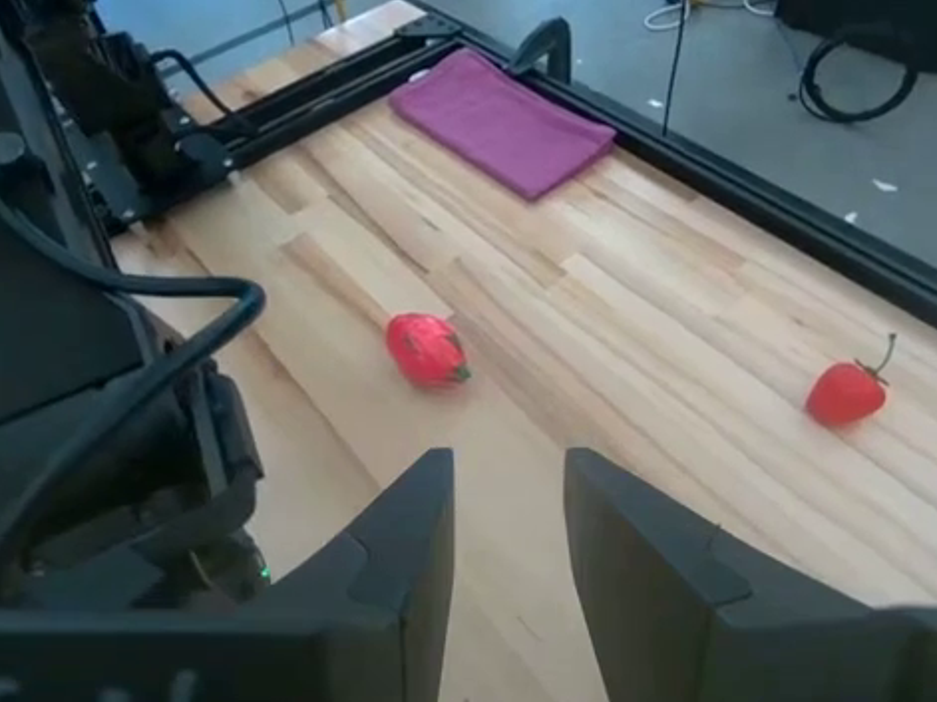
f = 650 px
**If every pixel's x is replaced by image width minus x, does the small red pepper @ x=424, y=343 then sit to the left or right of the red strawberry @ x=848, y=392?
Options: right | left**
right

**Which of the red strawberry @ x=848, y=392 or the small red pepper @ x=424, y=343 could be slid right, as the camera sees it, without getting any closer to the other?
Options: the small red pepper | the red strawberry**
the red strawberry

